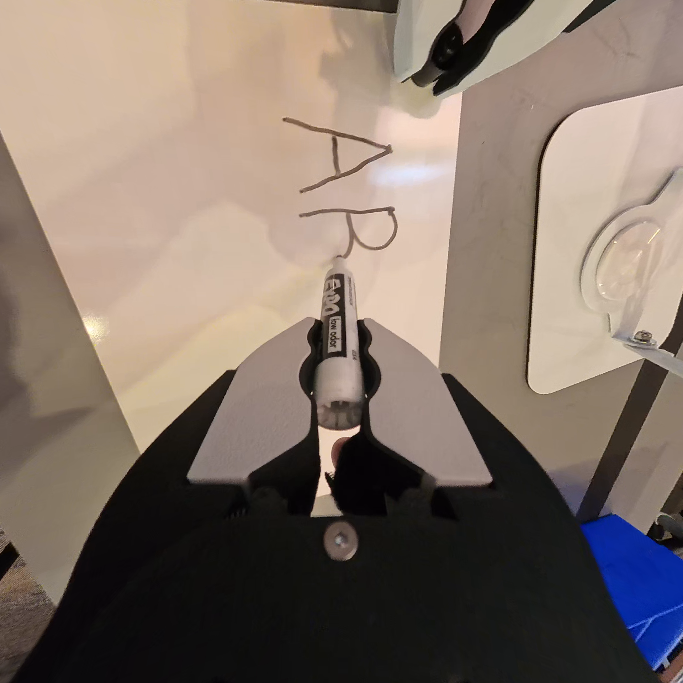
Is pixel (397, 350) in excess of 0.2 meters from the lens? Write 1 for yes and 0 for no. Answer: 0
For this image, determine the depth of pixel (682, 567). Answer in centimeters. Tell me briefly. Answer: Looking through the camera, pixel (682, 567) is about 33.9 centimeters away.
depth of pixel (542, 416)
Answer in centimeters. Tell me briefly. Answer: In this image, the depth of pixel (542, 416) is roughly 29.7 centimeters.
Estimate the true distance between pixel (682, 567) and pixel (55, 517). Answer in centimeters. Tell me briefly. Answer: Taking depth into account, pixel (682, 567) and pixel (55, 517) are 63.7 centimeters apart.
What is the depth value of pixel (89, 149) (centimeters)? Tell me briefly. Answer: Pixel (89, 149) appears at a camera distance of 13.7 centimeters.
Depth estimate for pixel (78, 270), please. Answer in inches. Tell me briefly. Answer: From where the picture was taken, pixel (78, 270) is about 6.0 inches away.
